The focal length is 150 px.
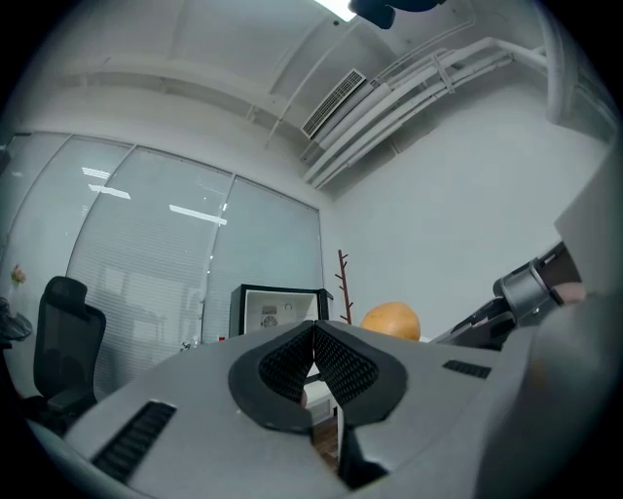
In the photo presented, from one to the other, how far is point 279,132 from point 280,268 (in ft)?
6.431

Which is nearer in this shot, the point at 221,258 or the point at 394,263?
the point at 221,258

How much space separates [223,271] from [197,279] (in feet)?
0.618

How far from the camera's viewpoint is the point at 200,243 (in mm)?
899

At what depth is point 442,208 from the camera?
92.6cm

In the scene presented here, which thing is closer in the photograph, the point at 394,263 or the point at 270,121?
the point at 394,263

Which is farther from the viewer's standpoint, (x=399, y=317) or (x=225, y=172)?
(x=225, y=172)

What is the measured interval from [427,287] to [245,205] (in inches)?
65.01

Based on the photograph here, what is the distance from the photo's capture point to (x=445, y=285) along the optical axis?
2.724 ft

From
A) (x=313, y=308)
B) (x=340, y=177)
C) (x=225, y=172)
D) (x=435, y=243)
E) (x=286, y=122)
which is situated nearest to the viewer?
(x=313, y=308)

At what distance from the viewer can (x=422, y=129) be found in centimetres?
108.0

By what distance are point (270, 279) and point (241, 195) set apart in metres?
0.799

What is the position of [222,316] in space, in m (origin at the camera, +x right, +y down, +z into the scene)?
(-0.604, 0.454, 0.844)

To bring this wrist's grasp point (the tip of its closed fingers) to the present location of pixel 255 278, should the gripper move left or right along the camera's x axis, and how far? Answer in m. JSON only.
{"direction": "left", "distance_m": 0.448}

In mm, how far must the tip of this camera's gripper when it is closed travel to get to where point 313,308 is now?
689

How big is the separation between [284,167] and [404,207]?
4.683 feet

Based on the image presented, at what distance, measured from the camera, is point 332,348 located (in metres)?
0.083

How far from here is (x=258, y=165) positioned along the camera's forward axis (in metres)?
1.428

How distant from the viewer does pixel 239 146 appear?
4.408 ft

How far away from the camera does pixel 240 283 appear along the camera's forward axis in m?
0.997

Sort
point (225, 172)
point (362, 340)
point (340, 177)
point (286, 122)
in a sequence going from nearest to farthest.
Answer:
point (362, 340)
point (225, 172)
point (286, 122)
point (340, 177)

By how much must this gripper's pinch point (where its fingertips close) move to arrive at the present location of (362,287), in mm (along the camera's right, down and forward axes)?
(488, 327, 1275)

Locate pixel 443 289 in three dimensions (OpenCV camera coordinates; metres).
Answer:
(0.946, 0.299, 0.833)

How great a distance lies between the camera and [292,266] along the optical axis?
1.316m

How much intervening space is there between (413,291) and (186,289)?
5.366ft

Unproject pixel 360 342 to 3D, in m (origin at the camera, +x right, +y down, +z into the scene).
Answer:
(0.027, 0.053, 0.073)

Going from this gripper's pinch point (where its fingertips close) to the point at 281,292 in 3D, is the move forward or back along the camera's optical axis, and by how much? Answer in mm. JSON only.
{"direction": "forward", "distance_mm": 545}
